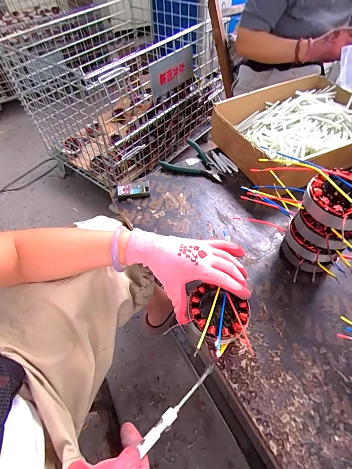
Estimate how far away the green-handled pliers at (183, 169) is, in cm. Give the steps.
Edges: (158, 163), (220, 176)
Physical size parallel to the image plane: about 14.3 cm
Size in the image = sqrt((220 - 158)^2 + (176 - 163)^2) = 63 px
Focal length: about 260 px
Distance from the camera = focal length * physical size / size in the image = 260 * 14.3 / 63 = 59.0 cm
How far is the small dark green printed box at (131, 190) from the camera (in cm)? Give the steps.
Edges: (116, 192), (149, 188)
Physical size parallel to the image plane: about 7.0 cm
Size in the image = sqrt((149 - 116)^2 + (192 - 188)^2) = 33 px
Distance from the camera = focal length * physical size / size in the image = 260 * 7.0 / 33 = 55.2 cm
